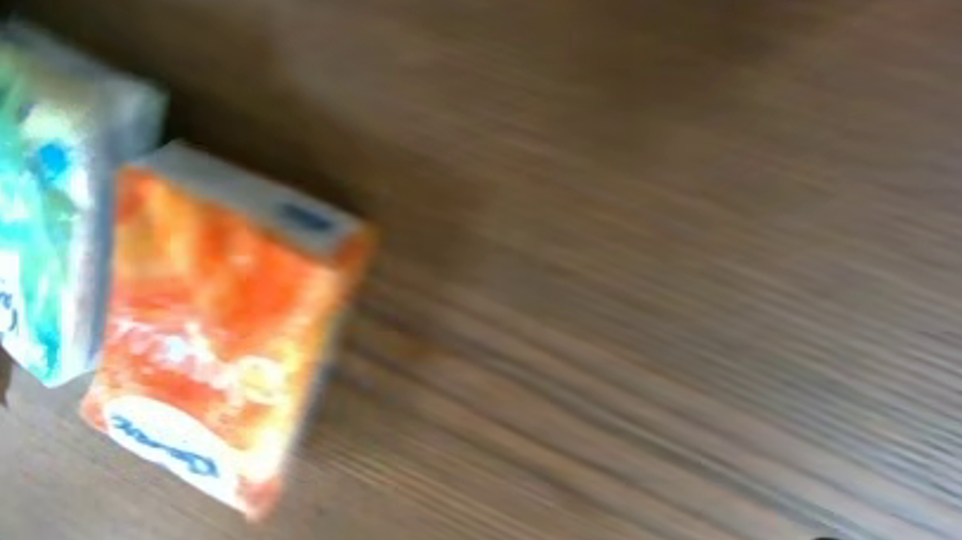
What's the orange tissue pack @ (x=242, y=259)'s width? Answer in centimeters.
around 4.8 cm

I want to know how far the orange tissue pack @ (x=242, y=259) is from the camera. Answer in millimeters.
around 155 mm

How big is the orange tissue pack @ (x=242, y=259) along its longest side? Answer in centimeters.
around 7.2 cm

